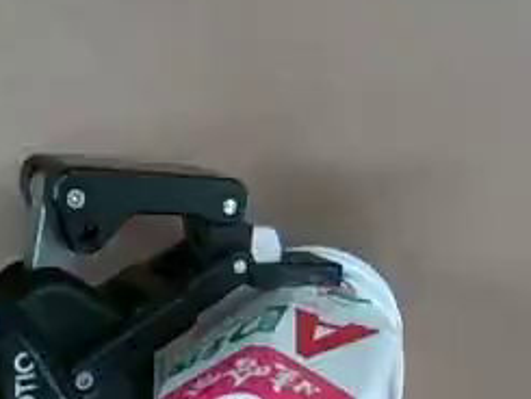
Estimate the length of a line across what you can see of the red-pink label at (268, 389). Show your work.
Actual size ~ 4.0 cm
Edges: (171, 392), (335, 388)
Apparent size = sqrt((335 - 171)**2 + (392 - 388)**2) = 164 px
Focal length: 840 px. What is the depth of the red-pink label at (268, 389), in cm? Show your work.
Depth = focal length * actual size / apparent size = 840 * 4.0 / 164 = 20.5 cm
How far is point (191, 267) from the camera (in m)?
0.253
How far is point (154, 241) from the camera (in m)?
0.331
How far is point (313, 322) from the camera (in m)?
0.236
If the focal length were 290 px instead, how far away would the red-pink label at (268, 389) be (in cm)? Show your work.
Depth = focal length * actual size / apparent size = 290 * 4.0 / 164 = 7.1 cm
